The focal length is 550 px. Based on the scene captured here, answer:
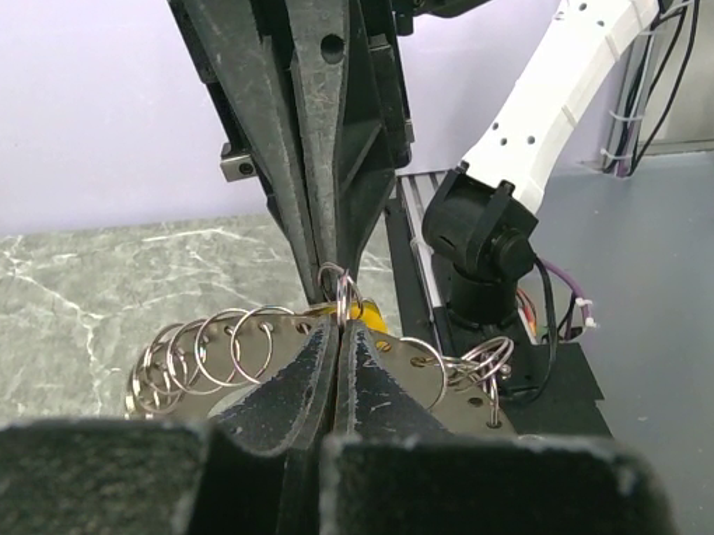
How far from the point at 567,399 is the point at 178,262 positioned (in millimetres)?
454

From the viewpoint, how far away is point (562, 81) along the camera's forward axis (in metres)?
0.421

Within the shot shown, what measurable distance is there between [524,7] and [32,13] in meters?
0.564

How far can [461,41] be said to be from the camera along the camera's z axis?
0.663 metres

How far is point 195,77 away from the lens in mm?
666

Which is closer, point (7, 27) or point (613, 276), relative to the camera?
point (613, 276)

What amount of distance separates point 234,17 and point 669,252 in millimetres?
580

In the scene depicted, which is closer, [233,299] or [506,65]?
[233,299]

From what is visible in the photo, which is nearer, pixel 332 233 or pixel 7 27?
pixel 332 233

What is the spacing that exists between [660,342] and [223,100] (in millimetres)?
461

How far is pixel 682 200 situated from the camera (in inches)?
26.43

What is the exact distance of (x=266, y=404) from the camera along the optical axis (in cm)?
8.8

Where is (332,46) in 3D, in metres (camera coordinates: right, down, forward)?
(-0.007, -0.066, 0.164)

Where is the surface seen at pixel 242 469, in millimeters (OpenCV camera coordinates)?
(-9, 16, 42)

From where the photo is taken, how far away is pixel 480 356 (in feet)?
1.605

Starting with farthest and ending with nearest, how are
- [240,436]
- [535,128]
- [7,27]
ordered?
[7,27], [535,128], [240,436]

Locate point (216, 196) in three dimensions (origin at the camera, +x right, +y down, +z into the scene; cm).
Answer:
(-19.5, -9.8, 76.4)

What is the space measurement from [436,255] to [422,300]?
0.217 ft

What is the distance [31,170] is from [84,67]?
0.170 m

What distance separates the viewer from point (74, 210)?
76.7 cm

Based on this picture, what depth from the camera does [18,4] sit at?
1.993 feet

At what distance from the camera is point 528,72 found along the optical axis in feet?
1.432

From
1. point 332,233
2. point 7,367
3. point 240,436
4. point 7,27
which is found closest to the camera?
point 240,436
